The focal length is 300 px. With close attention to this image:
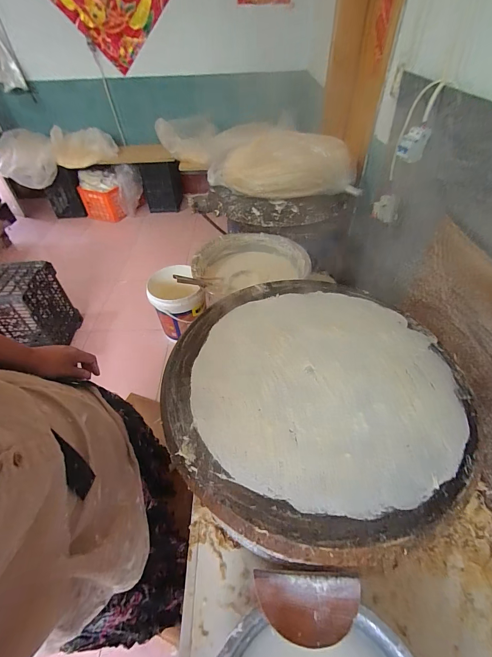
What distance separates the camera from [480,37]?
1.062 m

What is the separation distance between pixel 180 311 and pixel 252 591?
1166mm

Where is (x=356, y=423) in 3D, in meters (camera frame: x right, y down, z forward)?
(0.177, 0.153, 0.486)

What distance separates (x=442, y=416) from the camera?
0.495 m

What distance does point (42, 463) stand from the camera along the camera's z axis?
30.9cm

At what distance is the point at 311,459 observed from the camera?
45.2cm

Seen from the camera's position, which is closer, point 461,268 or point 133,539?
point 133,539

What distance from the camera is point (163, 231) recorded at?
2.619 meters

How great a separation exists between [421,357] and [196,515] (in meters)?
0.572

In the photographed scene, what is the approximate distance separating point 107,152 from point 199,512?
2659mm

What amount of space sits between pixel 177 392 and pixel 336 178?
1.109m

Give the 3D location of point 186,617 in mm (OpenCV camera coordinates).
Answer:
(-109, 526, 551)

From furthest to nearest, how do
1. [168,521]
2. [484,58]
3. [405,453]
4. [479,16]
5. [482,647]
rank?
[484,58] > [479,16] > [168,521] > [482,647] > [405,453]

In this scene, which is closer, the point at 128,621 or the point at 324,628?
the point at 324,628

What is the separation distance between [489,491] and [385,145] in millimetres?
1146

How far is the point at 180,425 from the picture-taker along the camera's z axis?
496 millimetres

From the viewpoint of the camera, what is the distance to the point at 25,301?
1387 millimetres

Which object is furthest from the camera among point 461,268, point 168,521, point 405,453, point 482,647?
point 168,521

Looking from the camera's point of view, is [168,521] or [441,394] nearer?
[441,394]

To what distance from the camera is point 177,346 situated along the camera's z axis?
62.0 centimetres

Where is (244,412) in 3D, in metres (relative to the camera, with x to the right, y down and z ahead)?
(-0.002, 0.140, 0.505)

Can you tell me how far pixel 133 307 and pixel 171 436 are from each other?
1687 millimetres

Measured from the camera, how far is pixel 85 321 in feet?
6.283
